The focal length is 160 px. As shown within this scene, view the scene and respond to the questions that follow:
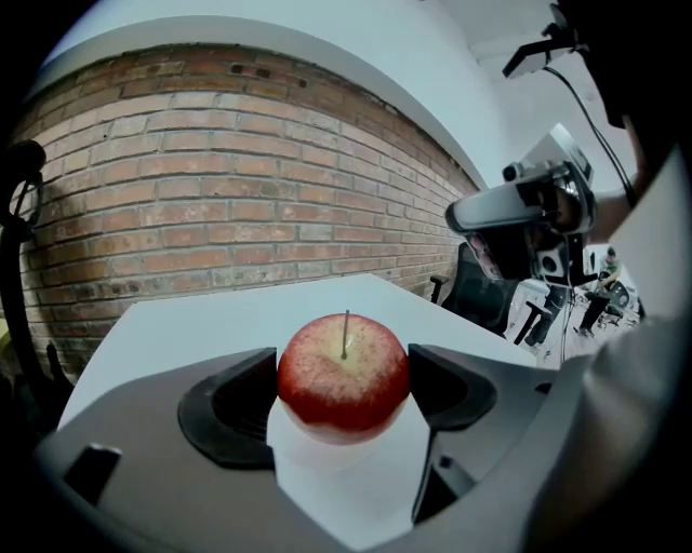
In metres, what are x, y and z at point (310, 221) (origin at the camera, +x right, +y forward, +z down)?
(-0.105, 0.466, -0.154)

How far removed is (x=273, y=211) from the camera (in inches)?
15.60

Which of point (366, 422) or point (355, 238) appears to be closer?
point (366, 422)

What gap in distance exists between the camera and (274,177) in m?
0.369

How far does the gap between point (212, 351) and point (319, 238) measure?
1.312 feet

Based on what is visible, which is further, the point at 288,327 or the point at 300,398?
the point at 288,327

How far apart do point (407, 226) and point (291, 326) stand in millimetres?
665

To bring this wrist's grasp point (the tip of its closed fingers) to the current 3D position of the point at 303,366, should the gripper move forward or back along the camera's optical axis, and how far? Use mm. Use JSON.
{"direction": "back", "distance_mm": 29}

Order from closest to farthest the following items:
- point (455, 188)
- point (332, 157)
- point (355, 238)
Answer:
point (332, 157) → point (355, 238) → point (455, 188)

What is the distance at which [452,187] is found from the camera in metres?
0.900

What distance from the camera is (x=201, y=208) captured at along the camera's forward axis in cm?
29.4

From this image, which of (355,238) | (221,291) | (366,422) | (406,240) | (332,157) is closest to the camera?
(366,422)

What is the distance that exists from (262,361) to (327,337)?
40 millimetres

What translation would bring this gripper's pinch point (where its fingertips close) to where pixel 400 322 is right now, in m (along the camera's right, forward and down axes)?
(0.117, 0.246, 0.059)

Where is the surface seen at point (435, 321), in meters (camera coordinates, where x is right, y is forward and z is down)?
(0.219, 0.365, 0.118)

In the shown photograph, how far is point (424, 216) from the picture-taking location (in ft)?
2.588

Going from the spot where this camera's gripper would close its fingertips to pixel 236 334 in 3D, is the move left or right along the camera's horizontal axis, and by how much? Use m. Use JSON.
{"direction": "left", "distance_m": 0.210}

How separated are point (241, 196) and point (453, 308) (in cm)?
133.1

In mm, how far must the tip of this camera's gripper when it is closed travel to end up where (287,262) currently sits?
406

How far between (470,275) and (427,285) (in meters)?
0.359

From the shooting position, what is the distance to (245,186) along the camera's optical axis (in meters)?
0.337

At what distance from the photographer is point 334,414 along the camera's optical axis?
68mm

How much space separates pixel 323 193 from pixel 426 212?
60.5 cm

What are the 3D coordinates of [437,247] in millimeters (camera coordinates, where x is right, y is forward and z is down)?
(592, 975, -169)

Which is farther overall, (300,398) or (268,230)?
(268,230)

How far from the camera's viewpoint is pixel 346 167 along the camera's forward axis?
47.1 centimetres

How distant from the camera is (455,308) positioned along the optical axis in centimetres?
103.8
